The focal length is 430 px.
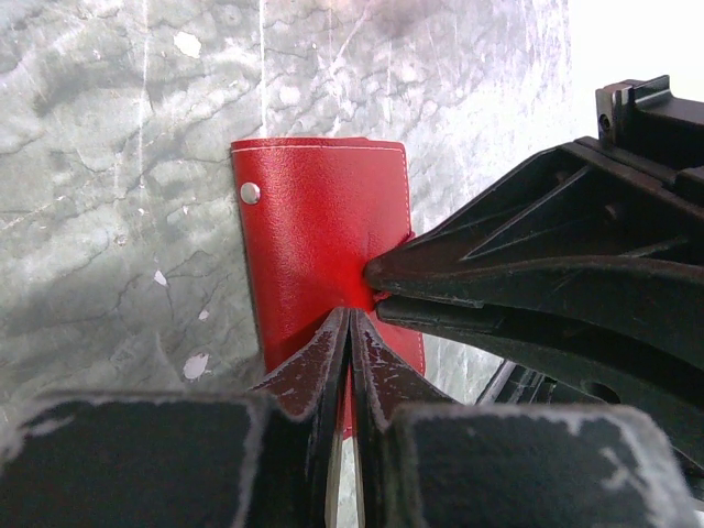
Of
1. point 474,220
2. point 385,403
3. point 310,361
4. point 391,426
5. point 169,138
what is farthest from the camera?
point 474,220

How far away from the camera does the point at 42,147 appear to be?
9.8cm

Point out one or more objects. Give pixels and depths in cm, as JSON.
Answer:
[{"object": "metal snap stud", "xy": [251, 195], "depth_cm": 13.4}]

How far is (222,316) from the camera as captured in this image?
0.136m

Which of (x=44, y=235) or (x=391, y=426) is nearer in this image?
(x=391, y=426)

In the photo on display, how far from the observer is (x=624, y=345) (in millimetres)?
103

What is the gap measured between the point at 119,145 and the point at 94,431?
99 mm

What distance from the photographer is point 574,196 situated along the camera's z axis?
128 mm

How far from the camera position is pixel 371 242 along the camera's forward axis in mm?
169

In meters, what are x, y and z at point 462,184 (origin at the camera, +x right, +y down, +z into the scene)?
(0.069, -0.051, 0.264)

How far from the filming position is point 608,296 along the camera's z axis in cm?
9.4

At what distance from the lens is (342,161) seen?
0.156 metres

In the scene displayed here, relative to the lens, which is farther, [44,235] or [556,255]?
[556,255]

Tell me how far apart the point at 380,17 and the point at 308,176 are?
0.103m

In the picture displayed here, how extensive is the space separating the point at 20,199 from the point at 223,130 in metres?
0.059

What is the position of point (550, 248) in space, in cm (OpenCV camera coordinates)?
(5.9, -0.6, 12.7)

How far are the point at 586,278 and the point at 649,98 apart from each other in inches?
2.67

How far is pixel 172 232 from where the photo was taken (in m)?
0.122
